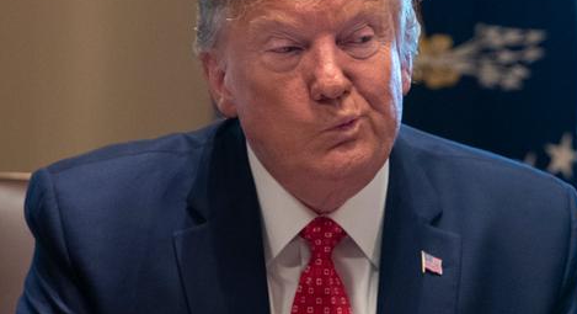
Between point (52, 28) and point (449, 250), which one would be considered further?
point (52, 28)

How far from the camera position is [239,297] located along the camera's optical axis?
3.77 meters

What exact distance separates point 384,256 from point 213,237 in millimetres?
256

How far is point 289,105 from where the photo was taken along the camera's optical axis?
143 inches

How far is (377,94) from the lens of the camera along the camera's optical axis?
11.8ft

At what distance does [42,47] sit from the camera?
7220 mm

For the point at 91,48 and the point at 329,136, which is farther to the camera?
the point at 91,48

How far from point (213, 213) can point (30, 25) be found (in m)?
3.38

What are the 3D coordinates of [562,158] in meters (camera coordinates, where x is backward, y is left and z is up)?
(-7.22, -0.76, 0.00)

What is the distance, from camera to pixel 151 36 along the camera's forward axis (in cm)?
735

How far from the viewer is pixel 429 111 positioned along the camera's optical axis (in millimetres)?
7237

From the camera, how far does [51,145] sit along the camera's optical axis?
7268mm

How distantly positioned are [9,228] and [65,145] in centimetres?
286

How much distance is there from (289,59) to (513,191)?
607mm

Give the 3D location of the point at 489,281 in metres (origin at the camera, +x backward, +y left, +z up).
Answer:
(-3.87, -0.30, -0.18)

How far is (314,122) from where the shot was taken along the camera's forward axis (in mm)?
3608

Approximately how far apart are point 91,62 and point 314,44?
374 centimetres

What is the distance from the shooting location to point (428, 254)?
3.85m

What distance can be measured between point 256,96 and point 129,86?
366 cm

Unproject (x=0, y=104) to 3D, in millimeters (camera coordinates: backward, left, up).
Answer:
(-7203, 796, 146)

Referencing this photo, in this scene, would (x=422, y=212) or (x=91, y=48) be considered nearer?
(x=422, y=212)
